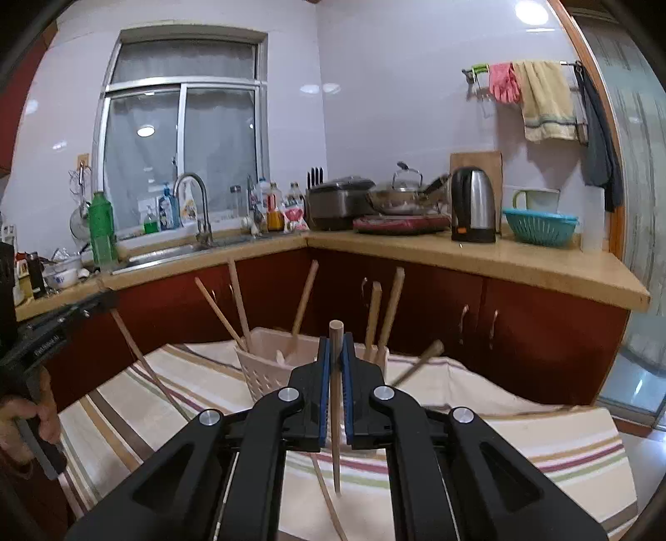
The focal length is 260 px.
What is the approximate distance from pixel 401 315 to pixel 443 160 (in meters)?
0.801

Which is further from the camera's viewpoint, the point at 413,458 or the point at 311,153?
the point at 311,153

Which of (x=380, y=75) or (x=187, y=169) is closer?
(x=380, y=75)

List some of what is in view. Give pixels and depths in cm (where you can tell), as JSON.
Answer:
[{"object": "pale round chopstick", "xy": [335, 412]}, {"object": "loose chopstick", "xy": [327, 500], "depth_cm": 21.3}, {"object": "pink perforated utensil holder", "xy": [267, 371], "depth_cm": 27.5}]

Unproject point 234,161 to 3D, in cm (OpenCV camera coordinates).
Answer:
(-65.1, -77.6, 143.6)

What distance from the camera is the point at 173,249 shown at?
3.495 ft

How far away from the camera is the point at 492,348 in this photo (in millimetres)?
514

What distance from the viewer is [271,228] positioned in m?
1.344

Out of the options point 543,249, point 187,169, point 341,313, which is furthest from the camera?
point 187,169

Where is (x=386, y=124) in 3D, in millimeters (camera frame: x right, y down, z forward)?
(293, -874, 1216)

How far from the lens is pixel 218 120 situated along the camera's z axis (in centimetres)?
130.3

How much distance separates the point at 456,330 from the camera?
58.9 centimetres

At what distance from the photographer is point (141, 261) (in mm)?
846

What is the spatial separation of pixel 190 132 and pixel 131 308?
3.871ft

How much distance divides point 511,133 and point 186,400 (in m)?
1.351

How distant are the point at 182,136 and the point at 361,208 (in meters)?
1.149

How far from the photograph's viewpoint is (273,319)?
99.8cm

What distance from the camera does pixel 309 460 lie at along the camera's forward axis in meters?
0.276
